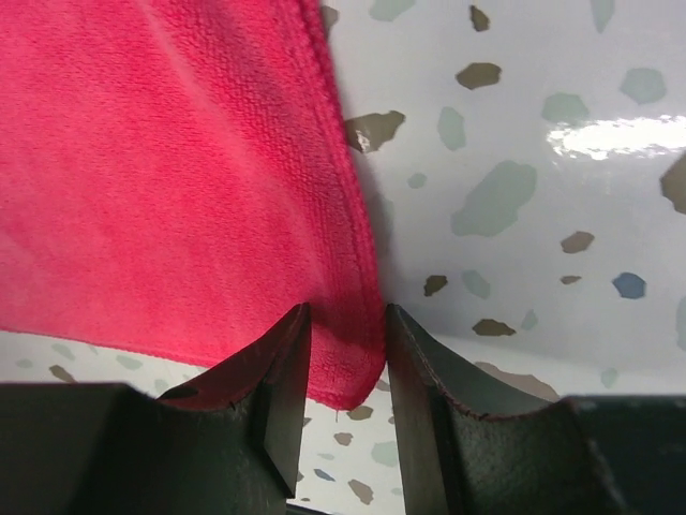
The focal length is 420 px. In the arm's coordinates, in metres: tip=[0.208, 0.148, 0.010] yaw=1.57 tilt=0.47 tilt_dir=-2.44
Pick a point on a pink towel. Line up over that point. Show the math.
Pink towel: pixel (161, 193)
Going straight down, the gripper lands at: (347, 314)
Offset right in the image ~ -0.069 m
Offset up in the image ~ 0.038 m
Image right, in the arm's axes = (cos(yaw), sin(yaw)) = (cos(1.57), sin(1.57)) = (0.001, 1.000)
Image up, in the arm's axes = (-sin(yaw), cos(yaw)) = (-1.000, 0.001)
Move = offset right * image right + offset up * image up = -0.069 * (0.001, 1.000) + 0.038 * (-1.000, 0.001) = (-0.038, -0.069) m
New position = tip + move = (0.208, 0.148) + (-0.038, -0.069) = (0.170, 0.079) m
Distance to move = sqrt((-0.038)**2 + (-0.069)**2) = 0.079 m
Lined up before moving (within 0.02 m)? 0.079 >= 0.02, so no
